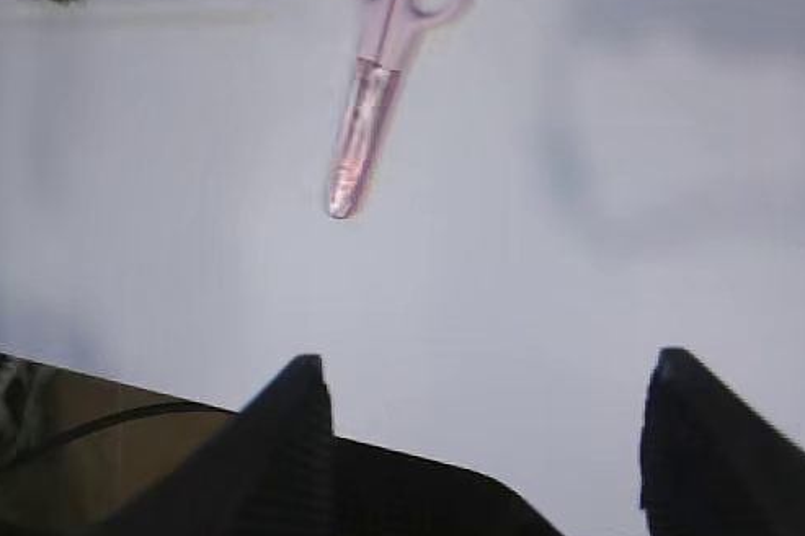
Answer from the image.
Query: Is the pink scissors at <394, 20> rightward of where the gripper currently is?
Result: No.
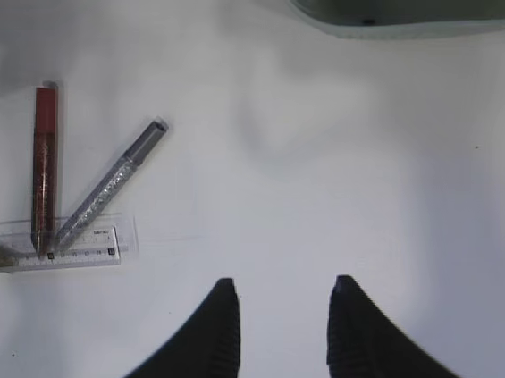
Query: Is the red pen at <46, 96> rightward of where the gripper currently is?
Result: No.
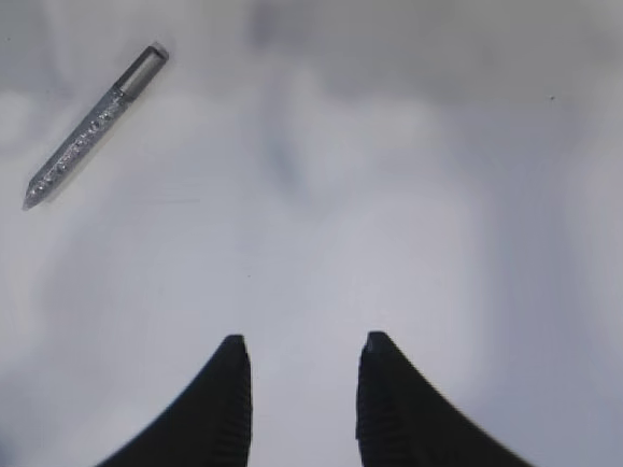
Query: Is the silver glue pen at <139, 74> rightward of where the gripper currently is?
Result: No.
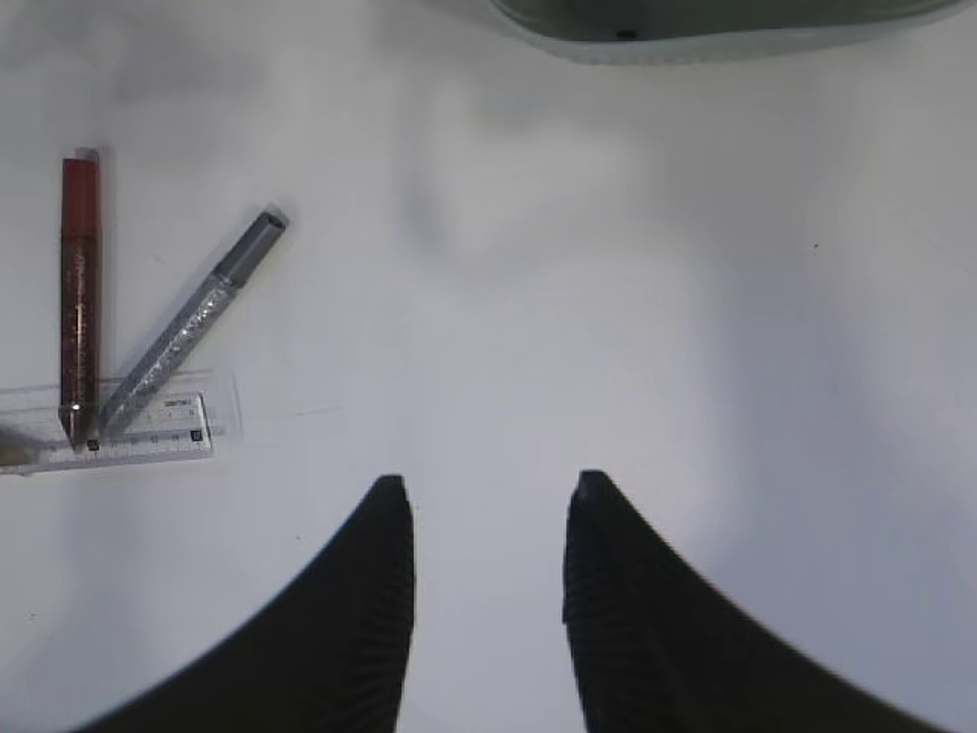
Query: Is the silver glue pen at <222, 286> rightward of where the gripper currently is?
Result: No.
